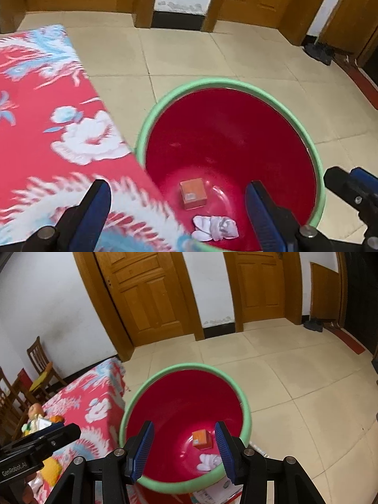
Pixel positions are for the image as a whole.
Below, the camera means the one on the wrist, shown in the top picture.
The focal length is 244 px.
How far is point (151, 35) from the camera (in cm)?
141.6
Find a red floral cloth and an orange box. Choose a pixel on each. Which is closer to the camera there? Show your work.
Red floral cloth: pixel (17, 136), depth: about 19.5 cm
Orange box: pixel (193, 194), depth: about 44.1 cm
Compare the depths: 19.5 < 44.1
Closer to the camera: red floral cloth
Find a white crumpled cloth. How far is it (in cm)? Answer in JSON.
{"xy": [215, 228], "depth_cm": 42.2}
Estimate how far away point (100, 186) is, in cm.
10.6
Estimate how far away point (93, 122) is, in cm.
22.7
